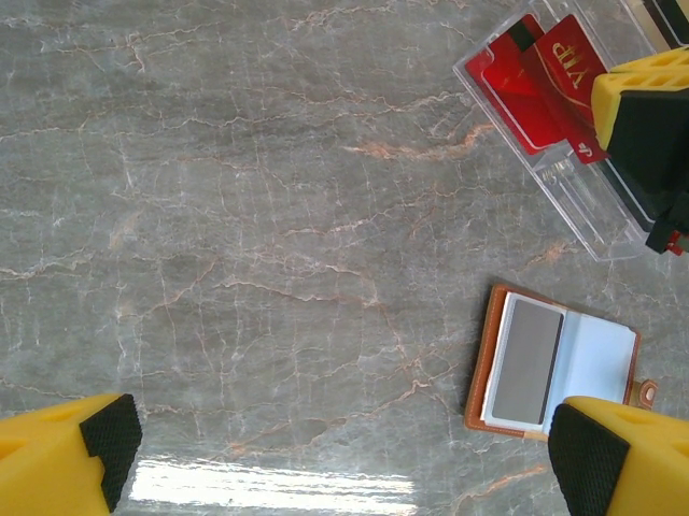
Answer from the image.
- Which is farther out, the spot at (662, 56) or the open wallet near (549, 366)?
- The open wallet near (549, 366) is further.
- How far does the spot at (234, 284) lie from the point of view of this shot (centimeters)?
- Roughly 25.6 cm from the viewpoint.
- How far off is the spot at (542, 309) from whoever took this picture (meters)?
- Roughly 0.316 m.
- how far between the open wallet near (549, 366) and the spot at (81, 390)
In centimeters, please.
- roughly 31.2 cm
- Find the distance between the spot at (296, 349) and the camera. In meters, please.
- Maybe 0.267 m.
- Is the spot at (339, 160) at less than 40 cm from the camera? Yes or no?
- yes
